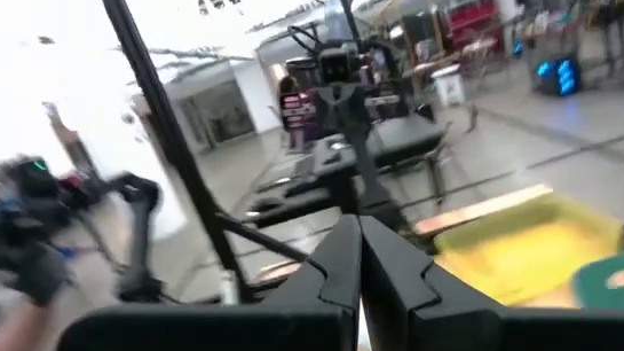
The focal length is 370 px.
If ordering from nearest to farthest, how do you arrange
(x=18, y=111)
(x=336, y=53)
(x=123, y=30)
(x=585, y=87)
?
(x=336, y=53) → (x=123, y=30) → (x=18, y=111) → (x=585, y=87)

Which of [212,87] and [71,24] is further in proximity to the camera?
[212,87]

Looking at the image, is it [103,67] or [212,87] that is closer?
[103,67]

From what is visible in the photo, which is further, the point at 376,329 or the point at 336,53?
the point at 336,53

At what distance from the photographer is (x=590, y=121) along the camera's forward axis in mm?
3673

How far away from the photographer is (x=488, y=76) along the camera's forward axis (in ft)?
19.10

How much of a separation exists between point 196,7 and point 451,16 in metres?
3.65

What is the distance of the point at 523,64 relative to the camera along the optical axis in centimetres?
547.9

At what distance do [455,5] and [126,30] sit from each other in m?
5.74

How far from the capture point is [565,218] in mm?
724

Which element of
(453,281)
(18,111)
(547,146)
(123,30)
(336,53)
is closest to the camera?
(453,281)

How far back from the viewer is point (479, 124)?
4.85m

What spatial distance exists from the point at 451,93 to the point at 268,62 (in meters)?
2.98

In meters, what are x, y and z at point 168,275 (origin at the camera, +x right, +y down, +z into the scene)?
(-1.318, 0.922, 3.482)

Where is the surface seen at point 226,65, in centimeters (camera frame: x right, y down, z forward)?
(-118.7, -151.6, 515.2)

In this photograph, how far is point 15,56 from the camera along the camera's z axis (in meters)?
3.75

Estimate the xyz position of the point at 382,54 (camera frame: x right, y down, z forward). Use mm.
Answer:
(291, -495, 1503)

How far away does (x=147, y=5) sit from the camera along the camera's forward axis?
14.841 feet

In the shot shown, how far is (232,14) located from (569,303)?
5.10m

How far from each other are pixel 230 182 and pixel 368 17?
9.974 ft

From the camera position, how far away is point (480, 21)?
5.46 m

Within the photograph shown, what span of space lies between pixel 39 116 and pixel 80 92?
0.46m

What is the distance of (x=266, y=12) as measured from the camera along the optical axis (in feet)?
16.15
